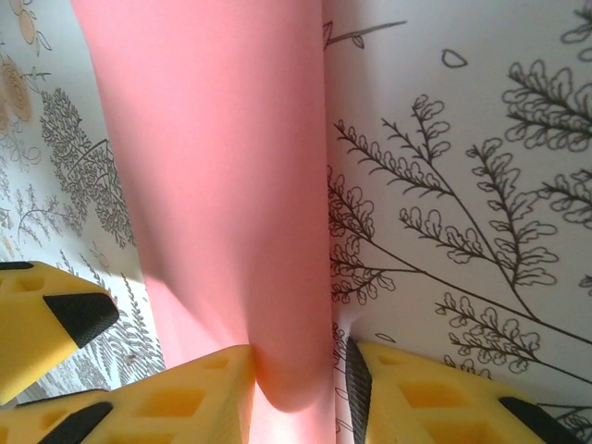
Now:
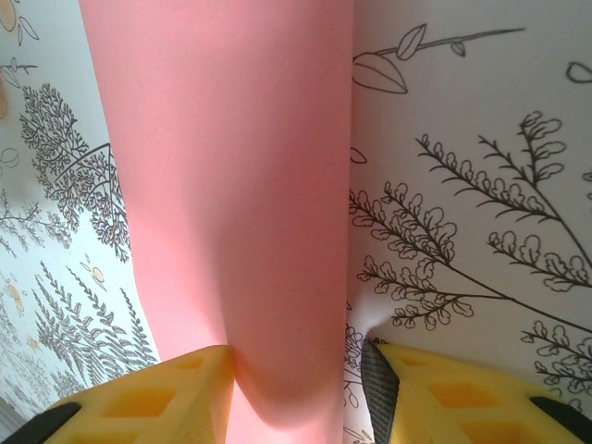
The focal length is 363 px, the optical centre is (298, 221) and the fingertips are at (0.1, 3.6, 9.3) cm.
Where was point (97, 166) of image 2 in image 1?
[98, 160]
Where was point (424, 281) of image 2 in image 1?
[353, 257]
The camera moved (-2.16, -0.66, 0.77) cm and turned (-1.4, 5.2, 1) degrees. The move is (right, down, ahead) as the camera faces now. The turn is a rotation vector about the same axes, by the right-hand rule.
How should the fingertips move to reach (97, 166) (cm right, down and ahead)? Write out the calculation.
Same point in image 1: (98, 160)
Lens distortion: small
With the camera's turn undone = (98, 160) rotated by (1.4, -5.2, -1) degrees = (50, 151)
Shift in x = 50 - 97 = -47 px
Pixels from centre = 50 - 298 = -248 px
Depth = (focal length * move right - pixels from centre * move ahead) / shift = (363 * (-2.16) - (-248) * 0.77) / (-47) = (-784.08 - (-190.96)) / (-47) = -593.12 / (-47) = 12.6 cm
Right of the camera = (x - centre x) * depth / focal length = (97 - 298) * 12.6 / 363 = -7.0 cm
Down from the camera = (y - centre y) * depth / focal length = (166 - 221) * 12.6 / 363 = -1.9 cm
Offset = (right, down, depth) - fingertips = (-7.0, -1.9, 12.6) - (0.1, 3.6, 9.3) = (-7.1, -5.5, 3.3) cm
Is that point where the fingertips would close? no
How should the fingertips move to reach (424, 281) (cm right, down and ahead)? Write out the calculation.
Same point in image 1: (353, 257)
Lens distortion: small
With the camera's turn undone = (353, 257) rotated by (1.4, -5.2, -1) degrees = (320, 247)
Shift in x = 320 - 424 = -104 px
Pixels from centre = 320 - 298 = 22 px
Depth = (focal length * move right - pixels from centre * move ahead) / shift = (363 * (-2.16) - 22 * 0.77) / (-104) = (-784.08 - 16.94) / (-104) = -801.02 / (-104) = 7.7 cm
Right of the camera = (x - centre x) * depth / focal length = (424 - 298) * 7.7 / 363 = 2.7 cm
Down from the camera = (y - centre y) * depth / focal length = (281 - 221) * 7.7 / 363 = 1.3 cm
Offset = (right, down, depth) - fingertips = (2.7, 1.3, 7.7) - (0.1, 3.6, 9.3) = (2.6, -2.3, -1.6) cm
Is that point where the fingertips would close? no
